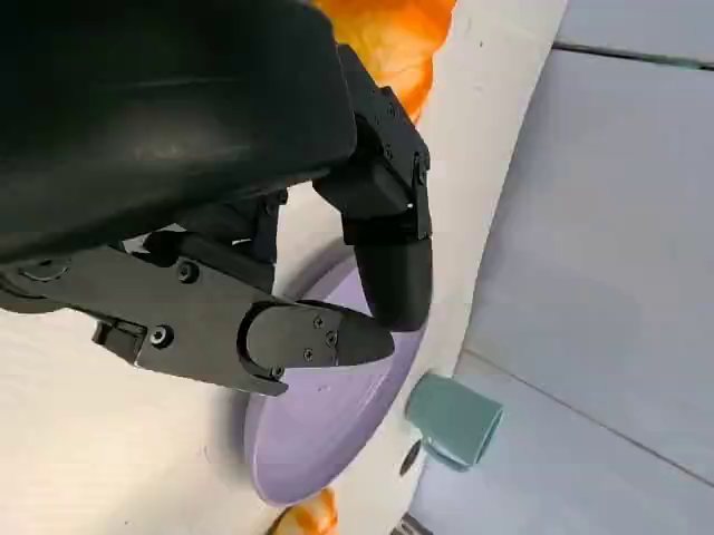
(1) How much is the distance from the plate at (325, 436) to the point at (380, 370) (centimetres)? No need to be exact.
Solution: Straight line: 7 centimeters.
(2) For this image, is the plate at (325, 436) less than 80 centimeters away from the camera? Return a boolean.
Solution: True
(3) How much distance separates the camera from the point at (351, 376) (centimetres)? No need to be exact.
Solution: Close to 35 centimeters.
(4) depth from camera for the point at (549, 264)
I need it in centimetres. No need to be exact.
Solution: That's 48 centimeters.
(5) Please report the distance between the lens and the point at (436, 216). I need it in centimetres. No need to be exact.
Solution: I'd estimate 38 centimeters.
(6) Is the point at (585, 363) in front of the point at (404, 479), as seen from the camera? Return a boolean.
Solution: True
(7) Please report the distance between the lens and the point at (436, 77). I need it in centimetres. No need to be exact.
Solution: About 29 centimeters from the camera.
